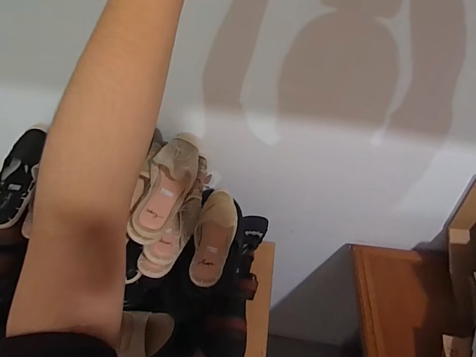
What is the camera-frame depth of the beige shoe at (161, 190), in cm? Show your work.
Edges: (185, 134), (145, 244)
True size parallel to the image plane ≈ 23.8 cm
Size in pixels = √((185 - 145)² + (244 - 134)²) = 117 px
Focal length ≈ 340 px
Depth = focal length × true size / size in pixels = 340 × 23.8 / 117 = 69.2 cm
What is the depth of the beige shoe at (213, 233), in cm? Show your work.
Edges: (227, 192), (196, 285)
True size parallel to the image plane ≈ 20.8 cm
Size in pixels = √((227 - 196)² + (285 - 192)²) = 98 px
Depth = focal length × true size / size in pixels = 340 × 20.8 / 98 = 72.2 cm
